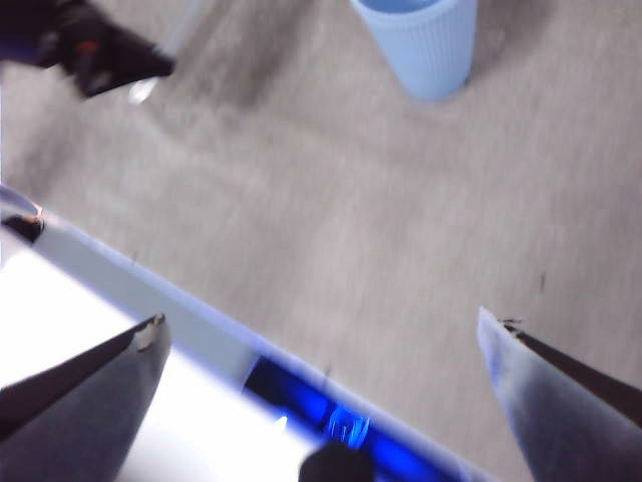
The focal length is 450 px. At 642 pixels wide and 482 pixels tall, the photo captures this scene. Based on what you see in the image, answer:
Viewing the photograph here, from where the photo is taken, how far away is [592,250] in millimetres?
298

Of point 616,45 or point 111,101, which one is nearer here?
point 616,45

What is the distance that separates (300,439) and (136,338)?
0.863 feet

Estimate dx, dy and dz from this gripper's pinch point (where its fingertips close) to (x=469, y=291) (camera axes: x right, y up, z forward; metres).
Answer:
(0.099, -0.011, 0.183)

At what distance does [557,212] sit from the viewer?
31.2 centimetres

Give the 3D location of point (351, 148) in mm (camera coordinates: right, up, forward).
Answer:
(19, 77, 381)

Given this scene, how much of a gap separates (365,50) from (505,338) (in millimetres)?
344

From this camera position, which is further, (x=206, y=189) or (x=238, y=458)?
(x=206, y=189)

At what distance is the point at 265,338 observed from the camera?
362mm

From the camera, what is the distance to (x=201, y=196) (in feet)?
1.386

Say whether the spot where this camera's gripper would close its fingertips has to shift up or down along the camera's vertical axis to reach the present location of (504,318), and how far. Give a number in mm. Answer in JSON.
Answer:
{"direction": "down", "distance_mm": 27}

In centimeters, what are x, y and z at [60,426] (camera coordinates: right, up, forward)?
(-4.9, -3.4, 8.4)

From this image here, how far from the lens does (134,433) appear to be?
11.2 centimetres

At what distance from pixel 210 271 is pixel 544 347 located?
0.326 metres

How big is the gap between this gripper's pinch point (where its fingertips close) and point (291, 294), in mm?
233

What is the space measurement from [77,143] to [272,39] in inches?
9.62

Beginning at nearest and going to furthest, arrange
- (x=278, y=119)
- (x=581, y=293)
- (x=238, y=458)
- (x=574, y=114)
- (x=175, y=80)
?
(x=581, y=293)
(x=574, y=114)
(x=238, y=458)
(x=278, y=119)
(x=175, y=80)

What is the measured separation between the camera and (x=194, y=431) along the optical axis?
36.7cm

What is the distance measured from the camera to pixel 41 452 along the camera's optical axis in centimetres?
7.9

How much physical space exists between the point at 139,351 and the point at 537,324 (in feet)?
0.862

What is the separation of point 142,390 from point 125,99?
17.99 inches

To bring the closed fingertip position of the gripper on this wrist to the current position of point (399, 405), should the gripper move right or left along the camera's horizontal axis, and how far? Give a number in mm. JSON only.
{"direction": "right", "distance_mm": 49}

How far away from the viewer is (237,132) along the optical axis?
1.403 ft

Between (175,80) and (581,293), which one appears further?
(175,80)

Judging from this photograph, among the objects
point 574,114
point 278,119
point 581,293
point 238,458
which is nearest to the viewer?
point 581,293

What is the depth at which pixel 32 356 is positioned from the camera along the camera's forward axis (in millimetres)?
440

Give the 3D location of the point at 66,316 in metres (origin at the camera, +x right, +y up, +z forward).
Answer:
(-0.256, -0.075, 0.443)
